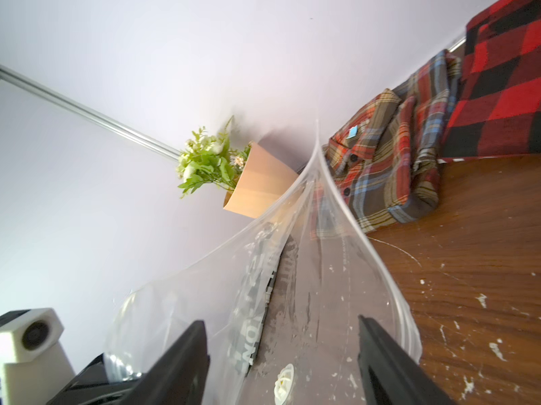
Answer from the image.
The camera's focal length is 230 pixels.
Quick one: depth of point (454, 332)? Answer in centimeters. 22.4 centimetres.
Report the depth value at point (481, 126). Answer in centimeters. 25.4 centimetres.
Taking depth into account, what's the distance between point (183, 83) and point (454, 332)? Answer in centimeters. 62.0 centimetres.
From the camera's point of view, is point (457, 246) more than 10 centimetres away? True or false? True.
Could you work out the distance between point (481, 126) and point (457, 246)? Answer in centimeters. 12.4 centimetres.
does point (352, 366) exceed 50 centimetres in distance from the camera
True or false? False.
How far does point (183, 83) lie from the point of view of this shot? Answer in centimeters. 53.1 centimetres.
